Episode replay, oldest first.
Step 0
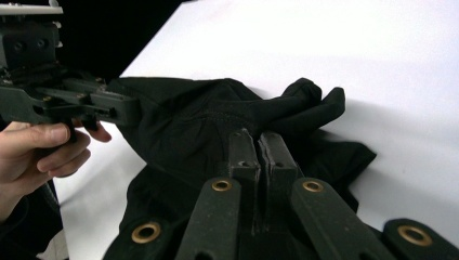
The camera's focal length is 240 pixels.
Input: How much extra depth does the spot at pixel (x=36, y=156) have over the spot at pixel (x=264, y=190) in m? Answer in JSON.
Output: {"answer_m": 0.151}
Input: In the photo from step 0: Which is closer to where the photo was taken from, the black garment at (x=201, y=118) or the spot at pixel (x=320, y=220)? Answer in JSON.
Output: {"answer": "spot at pixel (x=320, y=220)"}
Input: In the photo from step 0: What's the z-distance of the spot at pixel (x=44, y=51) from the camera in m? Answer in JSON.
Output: {"answer_m": 0.211}
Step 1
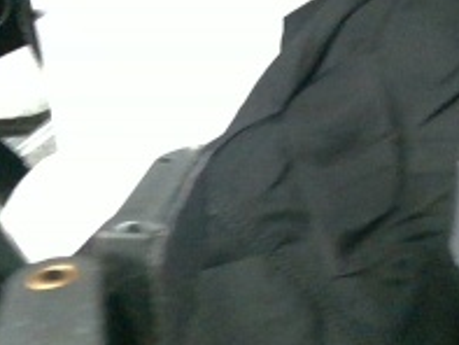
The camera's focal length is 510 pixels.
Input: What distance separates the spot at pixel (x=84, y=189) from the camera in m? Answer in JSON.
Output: {"answer_m": 0.254}
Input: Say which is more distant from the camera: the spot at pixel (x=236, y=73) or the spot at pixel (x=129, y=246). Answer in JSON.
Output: {"answer": "spot at pixel (x=236, y=73)"}
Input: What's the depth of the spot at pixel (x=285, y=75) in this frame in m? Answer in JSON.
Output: {"answer_m": 0.199}
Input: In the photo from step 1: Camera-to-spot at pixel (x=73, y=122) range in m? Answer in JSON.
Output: {"answer_m": 0.281}
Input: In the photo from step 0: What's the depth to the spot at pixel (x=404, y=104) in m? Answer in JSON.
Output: {"answer_m": 0.166}
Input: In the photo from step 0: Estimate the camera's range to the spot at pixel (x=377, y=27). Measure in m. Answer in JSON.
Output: {"answer_m": 0.219}
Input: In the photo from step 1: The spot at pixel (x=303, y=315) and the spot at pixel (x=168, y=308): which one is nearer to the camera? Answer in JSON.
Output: {"answer": "spot at pixel (x=168, y=308)"}
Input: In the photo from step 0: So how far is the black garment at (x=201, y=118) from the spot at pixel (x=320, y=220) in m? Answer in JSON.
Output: {"answer_m": 0.122}
